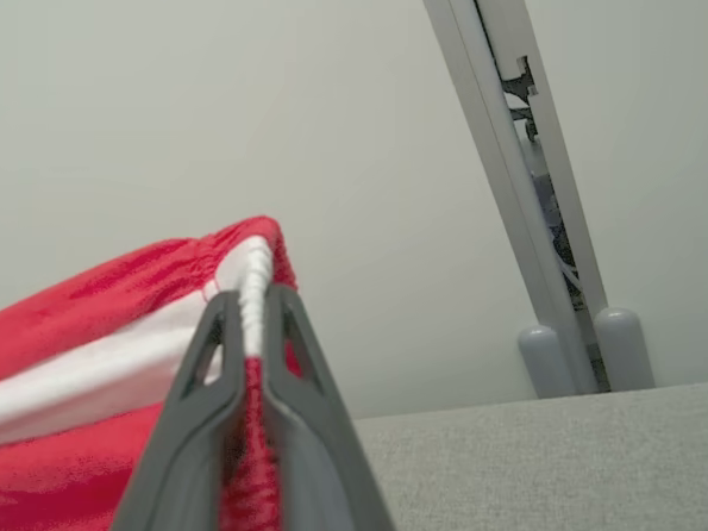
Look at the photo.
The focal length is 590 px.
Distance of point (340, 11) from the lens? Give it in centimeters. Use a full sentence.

The distance between the lens and point (340, 11) is 47.0 cm.

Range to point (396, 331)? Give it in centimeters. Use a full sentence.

From the lens, point (396, 331) is about 63.5 cm away.

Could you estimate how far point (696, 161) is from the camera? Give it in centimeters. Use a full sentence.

The z-distance from the camera to point (696, 161) is 48.6 cm.

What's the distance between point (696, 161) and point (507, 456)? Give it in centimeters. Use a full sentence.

distance from point (696, 161) to point (507, 456) is roughly 28.7 cm

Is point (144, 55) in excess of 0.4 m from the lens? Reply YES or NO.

YES

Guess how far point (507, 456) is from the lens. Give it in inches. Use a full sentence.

Point (507, 456) has a depth from the camera of 13.7 in.

